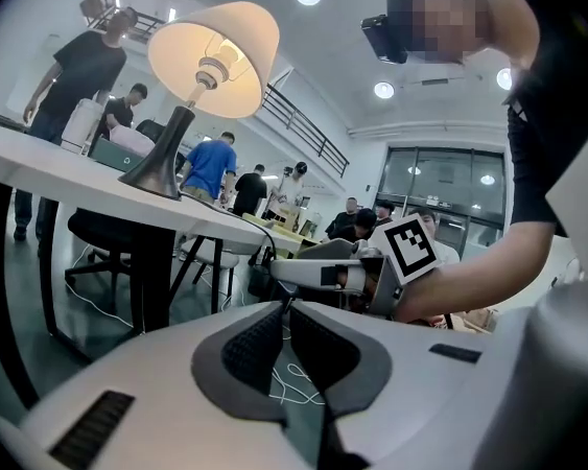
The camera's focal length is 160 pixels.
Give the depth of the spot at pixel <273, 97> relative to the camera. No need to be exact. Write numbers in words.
Two hundred ninety-four centimetres

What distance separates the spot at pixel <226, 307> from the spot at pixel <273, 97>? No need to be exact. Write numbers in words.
Four hundred twenty centimetres

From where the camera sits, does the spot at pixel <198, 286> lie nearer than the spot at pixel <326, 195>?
Yep

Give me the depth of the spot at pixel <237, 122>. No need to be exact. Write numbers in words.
Two hundred sixty-five centimetres

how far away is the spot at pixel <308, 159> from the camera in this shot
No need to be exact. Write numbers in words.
Three hundred eighty-two centimetres

